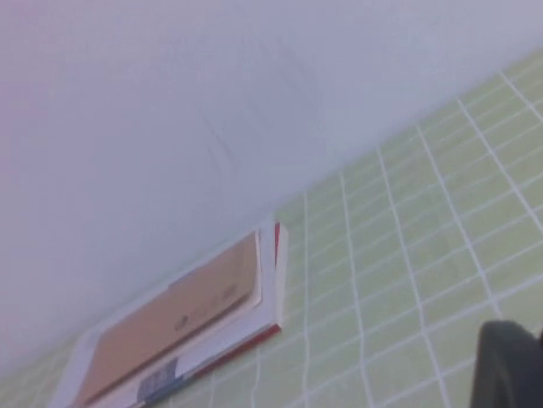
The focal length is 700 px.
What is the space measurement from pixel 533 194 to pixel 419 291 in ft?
0.362

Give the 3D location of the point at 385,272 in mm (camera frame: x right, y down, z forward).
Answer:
(91, 55, 560)

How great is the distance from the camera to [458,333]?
0.447 metres

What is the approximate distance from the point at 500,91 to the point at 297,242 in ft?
0.808

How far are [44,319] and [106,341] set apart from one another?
18.8 cm

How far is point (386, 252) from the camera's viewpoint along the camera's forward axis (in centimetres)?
58.4

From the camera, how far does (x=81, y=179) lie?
802 millimetres

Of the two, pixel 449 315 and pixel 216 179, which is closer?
pixel 449 315

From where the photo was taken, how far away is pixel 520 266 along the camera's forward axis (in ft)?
1.522

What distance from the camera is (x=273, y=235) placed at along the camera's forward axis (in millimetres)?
704

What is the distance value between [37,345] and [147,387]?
1.174ft

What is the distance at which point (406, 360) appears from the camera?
1.495 feet

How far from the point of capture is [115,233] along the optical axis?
83.4cm

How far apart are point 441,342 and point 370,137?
367 mm

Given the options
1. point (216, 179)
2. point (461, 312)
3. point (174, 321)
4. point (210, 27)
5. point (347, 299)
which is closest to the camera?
point (461, 312)

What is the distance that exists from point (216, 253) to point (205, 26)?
23.7 centimetres

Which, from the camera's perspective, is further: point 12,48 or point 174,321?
point 12,48

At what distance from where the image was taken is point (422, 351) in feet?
1.488

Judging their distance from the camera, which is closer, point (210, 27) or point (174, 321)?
point (174, 321)

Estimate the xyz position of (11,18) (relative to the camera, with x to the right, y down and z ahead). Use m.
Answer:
(-0.263, -0.187, 0.720)

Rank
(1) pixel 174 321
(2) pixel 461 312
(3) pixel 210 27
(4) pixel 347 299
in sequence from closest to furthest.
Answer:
(2) pixel 461 312 < (4) pixel 347 299 < (1) pixel 174 321 < (3) pixel 210 27

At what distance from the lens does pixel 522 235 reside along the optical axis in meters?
0.491

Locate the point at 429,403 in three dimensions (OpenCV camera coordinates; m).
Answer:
(0.094, 0.118, 0.412)
